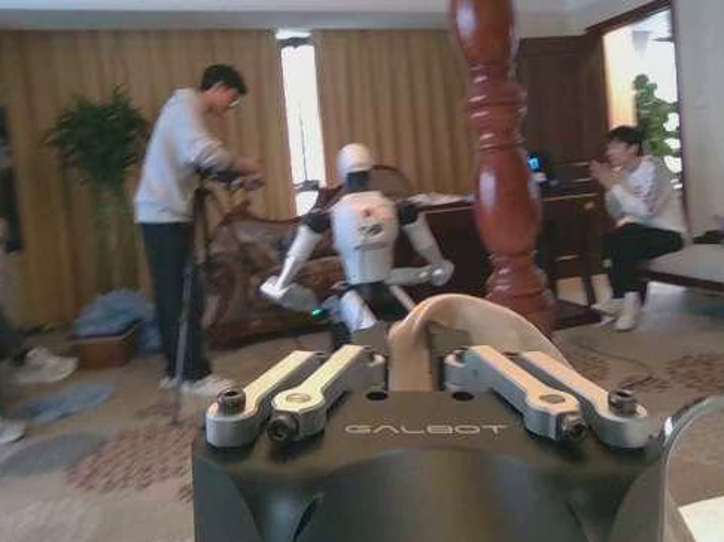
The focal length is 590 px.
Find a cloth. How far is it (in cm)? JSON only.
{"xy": [183, 146], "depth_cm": 272.4}
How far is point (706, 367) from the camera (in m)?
2.638
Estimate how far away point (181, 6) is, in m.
4.083
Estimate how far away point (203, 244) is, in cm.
299.2
